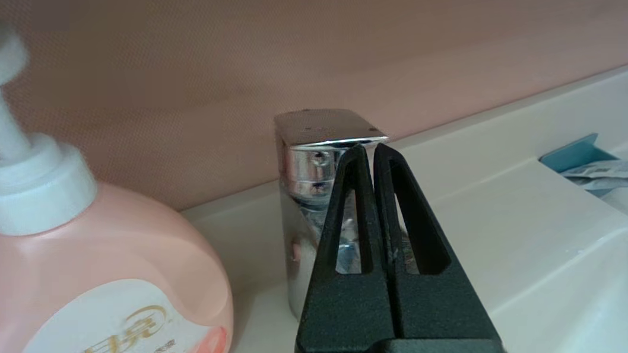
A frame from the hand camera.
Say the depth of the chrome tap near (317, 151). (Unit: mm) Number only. 164
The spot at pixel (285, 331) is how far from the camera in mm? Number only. 285
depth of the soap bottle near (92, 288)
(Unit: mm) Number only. 176
